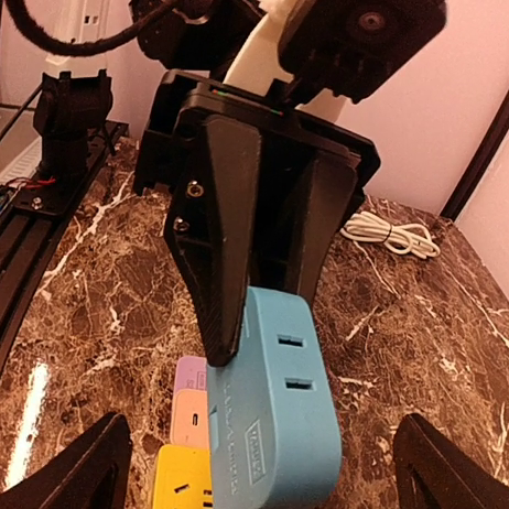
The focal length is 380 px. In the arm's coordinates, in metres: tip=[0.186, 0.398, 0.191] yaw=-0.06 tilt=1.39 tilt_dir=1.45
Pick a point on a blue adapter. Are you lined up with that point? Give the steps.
Blue adapter: at (274, 429)
Going straight down, the gripper lands at: (264, 437)
Error right in the image ≈ -0.006 m (as if seen from straight overhead; perspective puts the point's pixel right of the landing spot)
Error up in the image ≈ -0.008 m (as if seen from straight overhead; perspective puts the point's pixel above the landing spot)
Image right, in the arm's axes = (cos(yaw), sin(yaw)) = (cos(-0.06), sin(-0.06)) = (0.998, -0.060)
Image up, in the arm's axes = (-sin(yaw), cos(yaw)) = (0.060, 0.998)
Move = error right × image right + error up × image up = -0.006 × (0.998, -0.060) + (-0.008) × (0.060, 0.998) = (-0.006, -0.008) m
New position = tip + move = (0.186, 0.398) + (-0.006, -0.008) = (0.180, 0.390) m
Distance to move = √((-0.006)² + (-0.008)²) = 0.010 m
Lined up (within 0.02 m)? 0.010 < 0.02, so yes
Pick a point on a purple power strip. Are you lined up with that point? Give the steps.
Purple power strip: at (191, 371)
Going straight down, the gripper lands at: (264, 437)
Error right in the image ≈ -0.008 m
Error up in the image ≈ 0.119 m
Image right, in the arm's axes = (cos(yaw), sin(yaw)) = (cos(-0.06), sin(-0.06)) = (0.998, -0.060)
Image up, in the arm's axes = (-sin(yaw), cos(yaw)) = (0.060, 0.998)
Move = error right × image right + error up × image up = -0.008 × (0.998, -0.060) + 0.119 × (0.060, 0.998) = (-0.001, 0.119) m
New position = tip + move = (0.186, 0.398) + (-0.001, 0.119) = (0.185, 0.517) m
Distance to move = √((-0.001)² + 0.119²) = 0.119 m
Lined up (within 0.02 m)? 0.119 ≥ 0.02, so no
